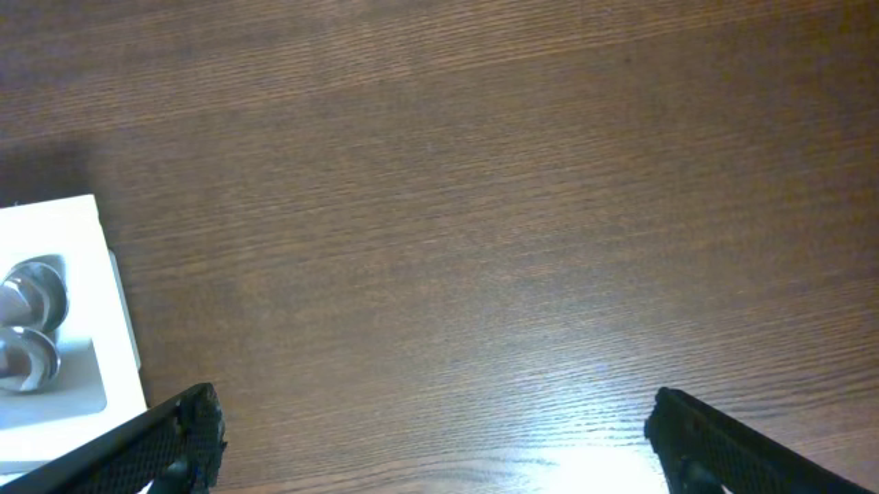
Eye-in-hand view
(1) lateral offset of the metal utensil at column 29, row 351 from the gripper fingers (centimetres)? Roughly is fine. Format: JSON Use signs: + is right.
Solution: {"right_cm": -23}
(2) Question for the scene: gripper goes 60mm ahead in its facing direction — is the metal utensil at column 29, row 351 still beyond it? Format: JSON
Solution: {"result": true}
